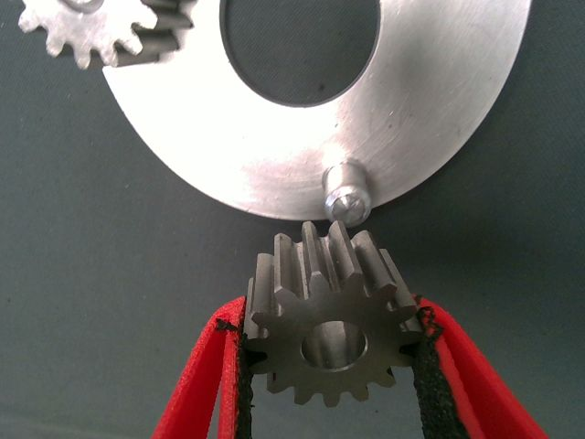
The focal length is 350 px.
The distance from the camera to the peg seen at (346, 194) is 11.3 centimeters.
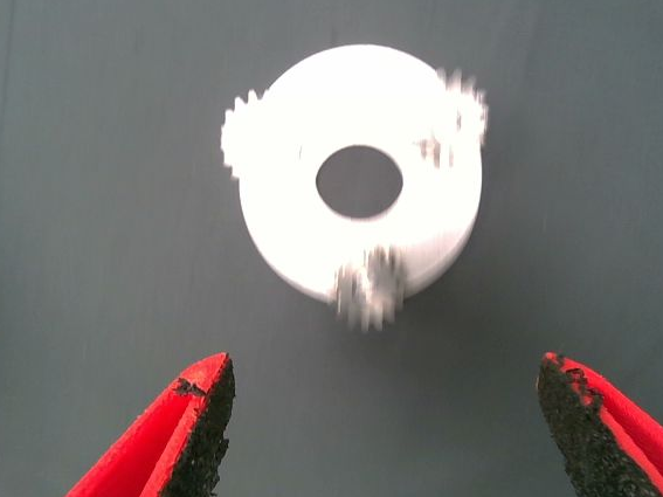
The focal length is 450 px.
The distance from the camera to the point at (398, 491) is 29.6 centimeters.
